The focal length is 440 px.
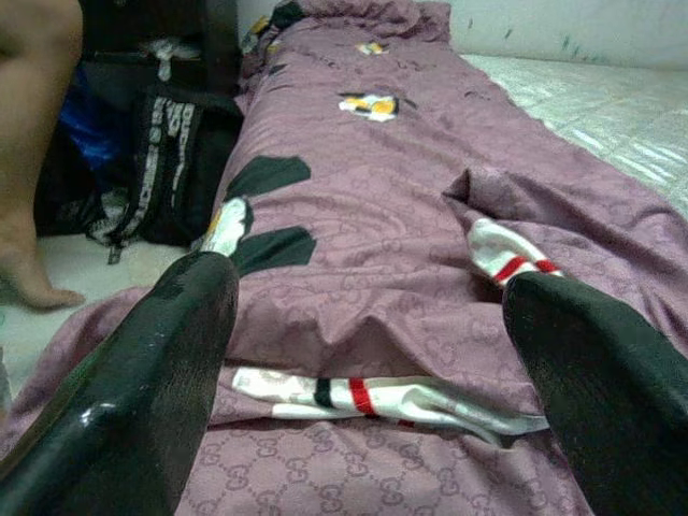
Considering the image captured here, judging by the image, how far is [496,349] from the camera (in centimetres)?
19.5

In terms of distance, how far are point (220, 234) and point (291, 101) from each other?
0.371 m

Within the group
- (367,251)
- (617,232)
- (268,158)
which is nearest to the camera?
(617,232)

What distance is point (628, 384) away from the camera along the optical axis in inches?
2.46

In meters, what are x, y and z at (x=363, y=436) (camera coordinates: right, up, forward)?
(0.008, -0.078, 0.188)

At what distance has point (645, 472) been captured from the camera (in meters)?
0.061

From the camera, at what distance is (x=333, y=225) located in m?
0.340

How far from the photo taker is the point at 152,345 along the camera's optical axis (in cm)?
6.2

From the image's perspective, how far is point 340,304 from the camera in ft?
0.675

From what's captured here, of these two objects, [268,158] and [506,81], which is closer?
[268,158]

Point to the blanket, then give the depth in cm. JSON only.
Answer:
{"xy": [355, 468], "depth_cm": 18.1}

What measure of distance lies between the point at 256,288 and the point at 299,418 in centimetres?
6.5

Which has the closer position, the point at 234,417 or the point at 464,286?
the point at 234,417

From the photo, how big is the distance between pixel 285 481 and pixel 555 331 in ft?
0.450

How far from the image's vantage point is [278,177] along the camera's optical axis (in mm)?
427

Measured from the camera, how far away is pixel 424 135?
567 mm

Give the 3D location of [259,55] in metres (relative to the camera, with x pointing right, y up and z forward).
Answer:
(-0.237, 0.561, 1.211)

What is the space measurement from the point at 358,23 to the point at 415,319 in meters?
1.201
